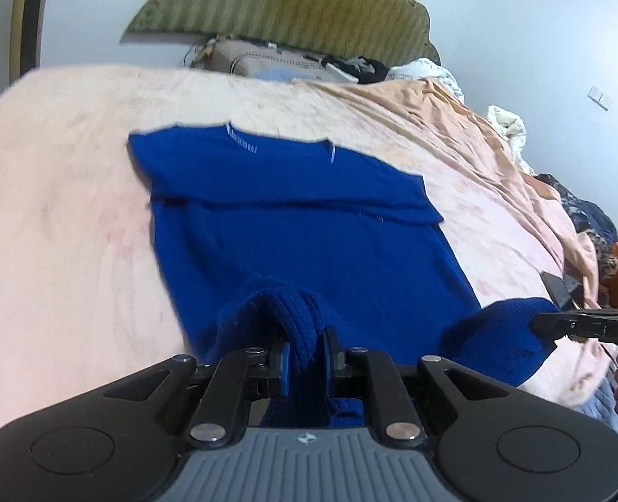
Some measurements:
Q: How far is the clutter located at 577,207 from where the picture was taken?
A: around 855mm
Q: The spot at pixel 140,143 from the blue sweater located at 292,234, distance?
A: around 235mm
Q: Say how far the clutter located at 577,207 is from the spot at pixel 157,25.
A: around 1755mm
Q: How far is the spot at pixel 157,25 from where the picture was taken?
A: around 1057mm
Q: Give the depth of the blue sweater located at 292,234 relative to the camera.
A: around 359mm
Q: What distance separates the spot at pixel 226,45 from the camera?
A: around 1160mm
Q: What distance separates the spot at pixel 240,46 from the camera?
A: around 1161mm
